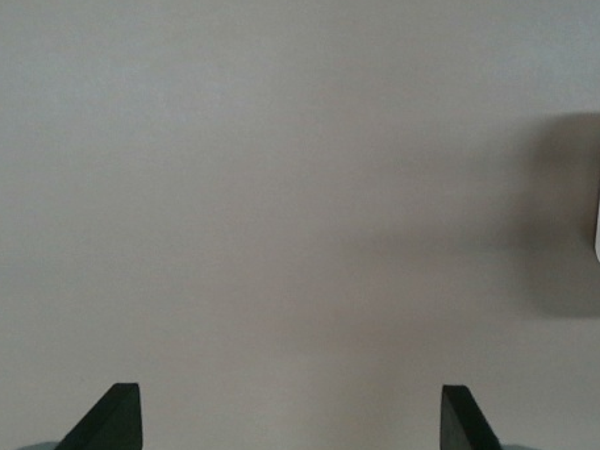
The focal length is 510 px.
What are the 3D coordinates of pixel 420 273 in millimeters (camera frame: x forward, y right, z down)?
(631, 150, 60)

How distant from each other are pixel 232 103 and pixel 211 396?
0.376 meters

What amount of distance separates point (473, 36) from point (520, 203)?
0.206 meters

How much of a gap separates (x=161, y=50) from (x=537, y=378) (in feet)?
2.040

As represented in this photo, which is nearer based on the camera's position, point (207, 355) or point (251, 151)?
point (251, 151)

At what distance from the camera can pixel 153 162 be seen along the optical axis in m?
0.613

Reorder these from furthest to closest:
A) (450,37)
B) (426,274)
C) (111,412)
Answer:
(426,274) > (450,37) > (111,412)

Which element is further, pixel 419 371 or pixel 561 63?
pixel 419 371

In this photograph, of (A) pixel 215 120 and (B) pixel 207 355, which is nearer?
(A) pixel 215 120

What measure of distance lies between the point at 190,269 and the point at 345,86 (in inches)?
11.44

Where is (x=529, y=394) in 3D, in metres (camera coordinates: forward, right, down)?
(0.661, 0.304, 0.224)

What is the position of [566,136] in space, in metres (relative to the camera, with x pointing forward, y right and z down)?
(0.590, 0.318, -0.106)

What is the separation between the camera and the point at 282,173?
2.004ft

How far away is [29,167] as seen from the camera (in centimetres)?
61.9

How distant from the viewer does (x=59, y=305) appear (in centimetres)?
65.4

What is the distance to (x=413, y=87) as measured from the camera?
23.05 inches

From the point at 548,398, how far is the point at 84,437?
684 millimetres

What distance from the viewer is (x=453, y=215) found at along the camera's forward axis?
2.016 ft

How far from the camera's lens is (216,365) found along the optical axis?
2.179 feet

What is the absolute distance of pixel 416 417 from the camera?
67.2 centimetres

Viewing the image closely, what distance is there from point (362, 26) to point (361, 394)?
17.97 inches

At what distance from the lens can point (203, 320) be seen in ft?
2.140

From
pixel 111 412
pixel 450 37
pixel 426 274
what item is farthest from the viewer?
pixel 426 274
